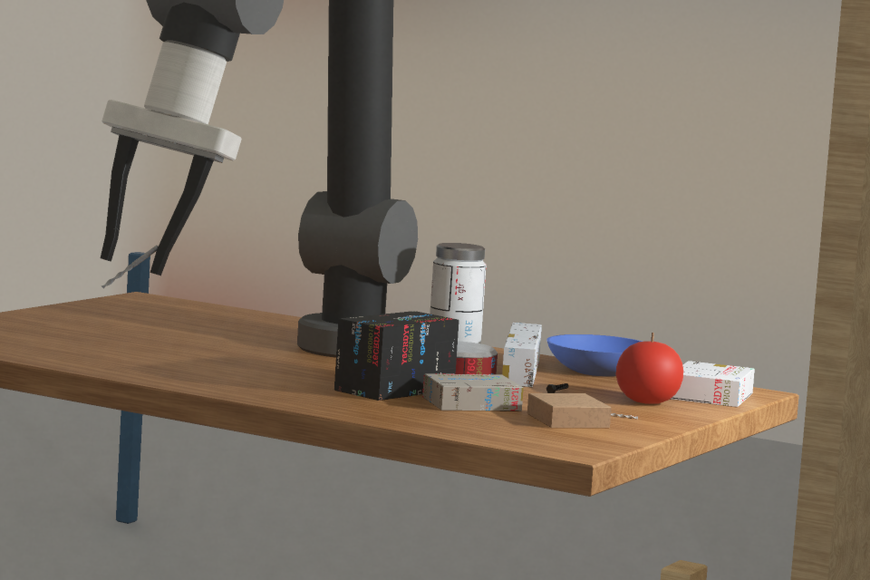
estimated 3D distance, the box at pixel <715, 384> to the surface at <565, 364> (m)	0.21
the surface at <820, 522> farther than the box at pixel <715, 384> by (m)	1.83
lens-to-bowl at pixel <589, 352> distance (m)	2.72
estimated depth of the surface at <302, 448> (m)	6.80
